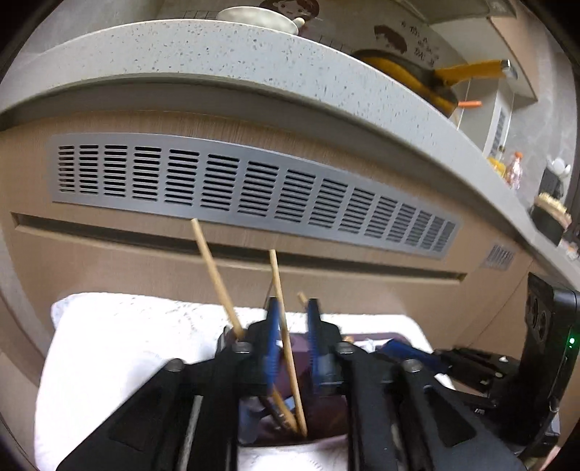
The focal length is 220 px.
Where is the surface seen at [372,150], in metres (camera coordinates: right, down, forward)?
(0.083, -0.096, 0.202)

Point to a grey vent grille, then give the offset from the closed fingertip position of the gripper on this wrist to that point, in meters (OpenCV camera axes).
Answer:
(253, 184), offset (-0.034, -0.090, 0.068)

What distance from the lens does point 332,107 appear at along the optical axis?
0.505ft

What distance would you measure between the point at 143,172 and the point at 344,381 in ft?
0.709

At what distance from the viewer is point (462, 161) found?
19.9 centimetres

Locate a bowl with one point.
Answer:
(257, 18)

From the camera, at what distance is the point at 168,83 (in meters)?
0.130

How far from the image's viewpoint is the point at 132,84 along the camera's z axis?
0.119 meters

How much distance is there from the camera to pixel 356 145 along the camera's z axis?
19.7cm

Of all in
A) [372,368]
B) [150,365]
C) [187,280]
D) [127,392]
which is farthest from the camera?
[187,280]

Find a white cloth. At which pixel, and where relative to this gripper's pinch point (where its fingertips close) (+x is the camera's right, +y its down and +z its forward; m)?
[120, 344], offset (-0.197, 0.081, 0.052)

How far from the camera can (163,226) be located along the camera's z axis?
19.8 cm

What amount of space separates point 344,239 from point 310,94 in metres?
0.162

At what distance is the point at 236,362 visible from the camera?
7.0 centimetres

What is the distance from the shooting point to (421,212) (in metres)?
0.258

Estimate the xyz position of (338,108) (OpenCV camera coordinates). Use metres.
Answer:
(0.039, -0.111, 0.154)

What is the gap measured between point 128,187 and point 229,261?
139 millimetres

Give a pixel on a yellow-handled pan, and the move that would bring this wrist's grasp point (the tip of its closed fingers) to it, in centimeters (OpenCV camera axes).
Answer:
(435, 79), offset (28.0, -35.3, 14.0)

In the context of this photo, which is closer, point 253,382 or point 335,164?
point 253,382

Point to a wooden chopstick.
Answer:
[285, 326]

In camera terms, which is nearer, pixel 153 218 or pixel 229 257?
pixel 153 218

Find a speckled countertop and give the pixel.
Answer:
(225, 47)

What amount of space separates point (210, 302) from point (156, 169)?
173 mm
